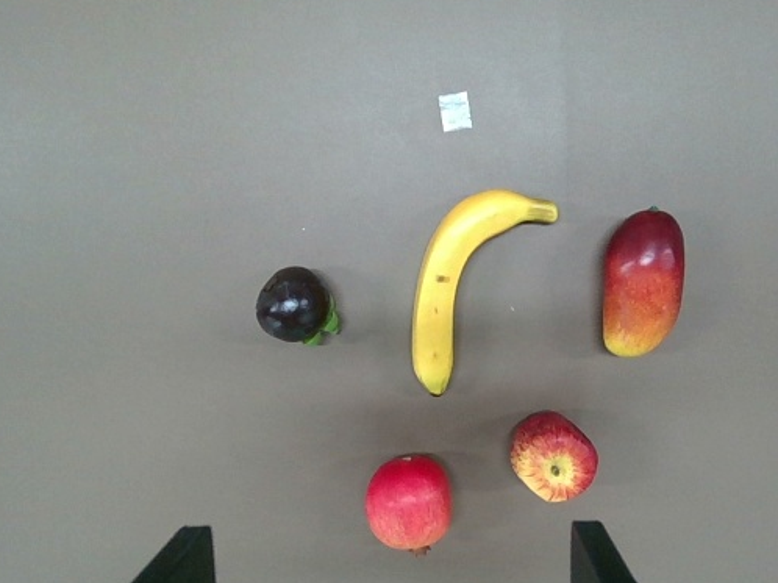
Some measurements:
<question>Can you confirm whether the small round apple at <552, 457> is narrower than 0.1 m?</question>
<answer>yes</answer>
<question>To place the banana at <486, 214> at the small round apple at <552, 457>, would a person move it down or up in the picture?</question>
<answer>down</answer>
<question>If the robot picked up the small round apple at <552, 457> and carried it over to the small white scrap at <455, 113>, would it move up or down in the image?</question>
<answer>up</answer>
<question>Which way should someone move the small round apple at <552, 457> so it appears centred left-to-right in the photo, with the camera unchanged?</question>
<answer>left</answer>
